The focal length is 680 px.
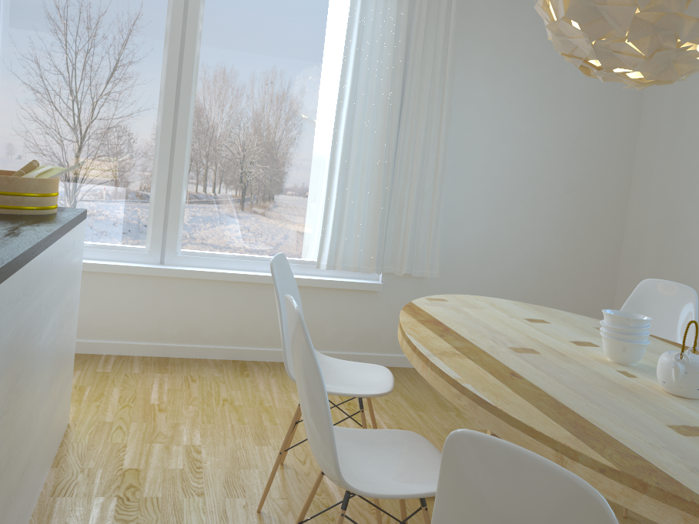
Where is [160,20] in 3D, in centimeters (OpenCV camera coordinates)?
(-111, -141, 387)

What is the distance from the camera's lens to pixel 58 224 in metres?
2.32

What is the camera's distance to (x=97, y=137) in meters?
3.90

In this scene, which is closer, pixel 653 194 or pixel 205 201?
pixel 205 201

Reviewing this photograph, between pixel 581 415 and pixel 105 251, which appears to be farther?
pixel 105 251

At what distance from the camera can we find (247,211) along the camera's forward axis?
13.7 ft

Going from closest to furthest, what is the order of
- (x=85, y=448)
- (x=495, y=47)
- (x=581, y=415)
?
(x=581, y=415) → (x=85, y=448) → (x=495, y=47)

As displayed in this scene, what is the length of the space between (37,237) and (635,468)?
1.67m

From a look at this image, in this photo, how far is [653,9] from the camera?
1.76 metres

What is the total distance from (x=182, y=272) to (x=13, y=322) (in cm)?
232

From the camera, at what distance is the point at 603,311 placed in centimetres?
225

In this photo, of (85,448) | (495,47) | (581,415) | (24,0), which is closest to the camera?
(581,415)

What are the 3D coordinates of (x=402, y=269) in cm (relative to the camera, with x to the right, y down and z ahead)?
(33, 5, 427)

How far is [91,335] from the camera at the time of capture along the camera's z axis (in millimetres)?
3992

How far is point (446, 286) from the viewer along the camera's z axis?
14.7ft

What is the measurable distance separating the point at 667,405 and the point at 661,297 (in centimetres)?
147

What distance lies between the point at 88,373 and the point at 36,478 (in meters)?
1.41

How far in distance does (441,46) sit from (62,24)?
2.24 metres

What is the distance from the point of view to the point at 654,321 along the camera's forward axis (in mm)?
3176

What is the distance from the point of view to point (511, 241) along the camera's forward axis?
4.55 metres

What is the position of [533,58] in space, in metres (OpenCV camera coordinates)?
(1.20, -1.32, 4.38)

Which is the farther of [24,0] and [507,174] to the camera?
[507,174]

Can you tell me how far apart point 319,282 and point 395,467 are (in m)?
2.36
